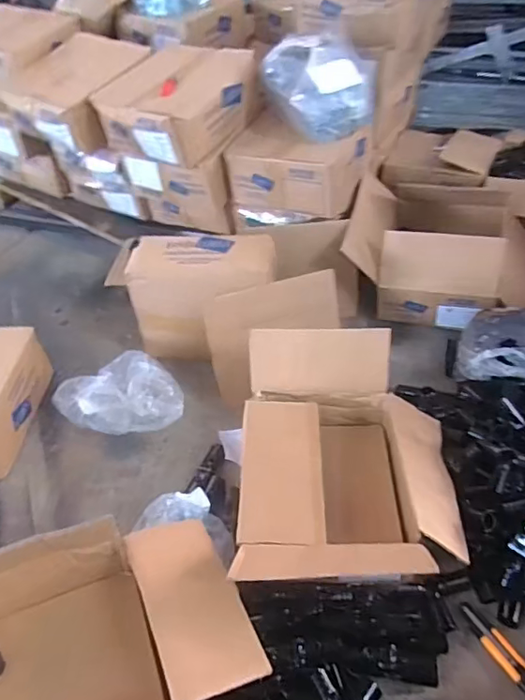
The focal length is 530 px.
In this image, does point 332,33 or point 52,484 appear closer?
point 52,484

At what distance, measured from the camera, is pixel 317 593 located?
82.3 centimetres

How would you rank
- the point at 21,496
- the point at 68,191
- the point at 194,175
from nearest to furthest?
1. the point at 21,496
2. the point at 194,175
3. the point at 68,191

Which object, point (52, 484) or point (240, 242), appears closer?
point (52, 484)

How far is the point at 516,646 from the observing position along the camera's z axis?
81.2cm

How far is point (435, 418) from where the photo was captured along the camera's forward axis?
3.474 feet

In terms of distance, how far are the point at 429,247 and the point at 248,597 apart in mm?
869

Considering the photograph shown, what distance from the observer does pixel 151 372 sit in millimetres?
1113

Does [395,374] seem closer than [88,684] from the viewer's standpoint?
No

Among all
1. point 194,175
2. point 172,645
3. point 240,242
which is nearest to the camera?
point 172,645

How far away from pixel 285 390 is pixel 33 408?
565mm

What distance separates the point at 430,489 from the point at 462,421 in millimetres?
214

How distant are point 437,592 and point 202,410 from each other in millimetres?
583

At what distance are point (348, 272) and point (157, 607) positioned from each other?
907mm

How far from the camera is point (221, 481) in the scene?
1021 millimetres

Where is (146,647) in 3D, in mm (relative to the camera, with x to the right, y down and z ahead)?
(-168, 431, 768)

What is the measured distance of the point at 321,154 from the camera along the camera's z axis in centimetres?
122.3

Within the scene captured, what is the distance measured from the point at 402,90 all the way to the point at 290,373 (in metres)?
0.986

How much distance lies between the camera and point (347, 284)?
4.486ft

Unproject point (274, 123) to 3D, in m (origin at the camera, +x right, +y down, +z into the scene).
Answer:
(0.030, -0.572, 1.338)

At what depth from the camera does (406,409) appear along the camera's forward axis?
100.2cm

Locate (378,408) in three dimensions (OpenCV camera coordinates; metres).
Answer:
(0.227, 0.115, 1.039)

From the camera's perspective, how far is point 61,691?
741 mm
